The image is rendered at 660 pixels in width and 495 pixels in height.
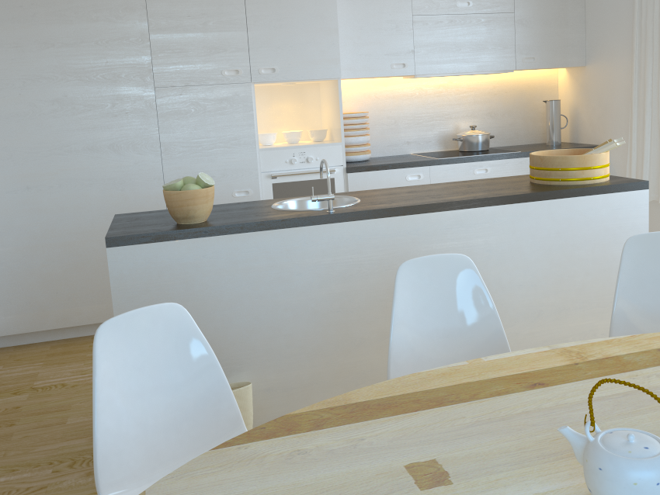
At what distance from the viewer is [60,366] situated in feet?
13.2

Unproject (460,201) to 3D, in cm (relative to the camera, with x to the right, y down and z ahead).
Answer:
(56, -20, 293)

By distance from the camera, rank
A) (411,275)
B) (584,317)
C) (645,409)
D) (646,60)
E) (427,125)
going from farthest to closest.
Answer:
1. (427,125)
2. (646,60)
3. (584,317)
4. (411,275)
5. (645,409)

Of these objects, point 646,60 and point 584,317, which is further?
point 646,60

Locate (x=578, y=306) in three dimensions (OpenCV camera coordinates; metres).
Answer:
(1.15, 0.27, 3.17)

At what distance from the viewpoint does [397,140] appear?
17.4ft

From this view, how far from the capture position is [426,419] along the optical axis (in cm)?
149

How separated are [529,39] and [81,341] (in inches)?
148

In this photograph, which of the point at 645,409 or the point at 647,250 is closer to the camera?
the point at 645,409

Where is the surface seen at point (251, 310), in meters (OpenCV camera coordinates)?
(-0.31, 0.25, 2.80)

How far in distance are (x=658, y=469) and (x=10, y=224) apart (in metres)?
4.01

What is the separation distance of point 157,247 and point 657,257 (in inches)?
71.3

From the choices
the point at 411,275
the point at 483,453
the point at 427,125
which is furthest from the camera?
the point at 427,125

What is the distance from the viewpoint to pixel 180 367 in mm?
1892

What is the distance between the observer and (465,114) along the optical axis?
212 inches

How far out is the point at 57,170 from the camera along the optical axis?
421cm

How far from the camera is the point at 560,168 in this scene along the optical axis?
3.17 metres

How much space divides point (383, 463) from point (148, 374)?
77 centimetres

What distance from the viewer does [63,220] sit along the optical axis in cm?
428

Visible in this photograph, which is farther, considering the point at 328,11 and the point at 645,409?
the point at 328,11

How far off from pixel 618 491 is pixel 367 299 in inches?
73.6

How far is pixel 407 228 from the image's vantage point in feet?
9.49

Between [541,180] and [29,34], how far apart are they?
303 centimetres
